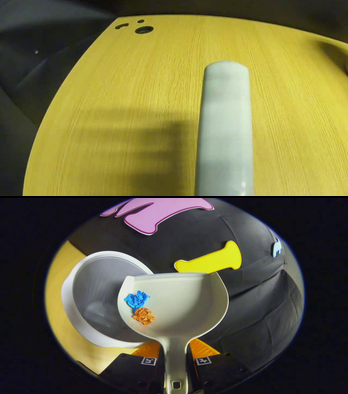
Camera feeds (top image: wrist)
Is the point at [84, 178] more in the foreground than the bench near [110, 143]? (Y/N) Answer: Y
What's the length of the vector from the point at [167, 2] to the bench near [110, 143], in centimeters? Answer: I get 53.5 centimeters.
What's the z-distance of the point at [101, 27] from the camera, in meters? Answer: Somewhere near 0.644 meters.
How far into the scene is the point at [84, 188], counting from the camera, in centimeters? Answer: Around 22.4 centimeters.
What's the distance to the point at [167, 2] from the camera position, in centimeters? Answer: Depth: 57.0 centimeters.
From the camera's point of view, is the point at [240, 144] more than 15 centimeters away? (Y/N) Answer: N
